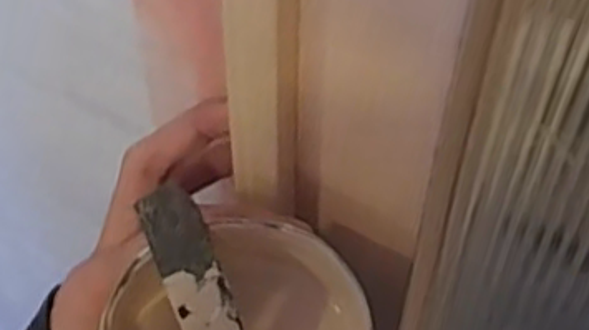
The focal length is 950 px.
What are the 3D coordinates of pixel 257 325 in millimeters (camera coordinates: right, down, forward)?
(-13, 58, 340)

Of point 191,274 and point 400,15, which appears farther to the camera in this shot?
point 191,274

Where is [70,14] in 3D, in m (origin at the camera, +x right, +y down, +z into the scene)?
(-0.092, -0.062, 0.390)

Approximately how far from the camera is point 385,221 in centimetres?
33.8

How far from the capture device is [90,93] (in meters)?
0.428

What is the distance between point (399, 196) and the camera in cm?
32.3

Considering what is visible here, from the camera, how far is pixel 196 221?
321 millimetres

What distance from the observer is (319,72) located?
0.302 metres

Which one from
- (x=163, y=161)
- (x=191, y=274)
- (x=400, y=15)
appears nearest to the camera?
(x=400, y=15)

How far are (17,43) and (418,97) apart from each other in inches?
9.23

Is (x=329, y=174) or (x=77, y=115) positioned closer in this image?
(x=329, y=174)

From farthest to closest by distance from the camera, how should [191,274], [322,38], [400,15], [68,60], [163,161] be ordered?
[68,60] > [163,161] > [191,274] > [322,38] > [400,15]

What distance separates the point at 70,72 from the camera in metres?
0.426

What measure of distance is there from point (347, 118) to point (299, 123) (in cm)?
2.3

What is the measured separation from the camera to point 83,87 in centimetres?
42.6

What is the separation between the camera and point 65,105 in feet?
1.481

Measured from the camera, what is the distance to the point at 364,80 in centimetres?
29.3

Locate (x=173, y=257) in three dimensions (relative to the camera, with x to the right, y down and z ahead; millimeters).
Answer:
(-41, 31, 319)

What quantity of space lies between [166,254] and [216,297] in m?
0.022

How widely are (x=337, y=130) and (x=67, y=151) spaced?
0.697 ft

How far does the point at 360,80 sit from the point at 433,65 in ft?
0.101

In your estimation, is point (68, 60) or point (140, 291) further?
point (68, 60)

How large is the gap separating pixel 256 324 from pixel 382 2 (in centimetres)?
13.2
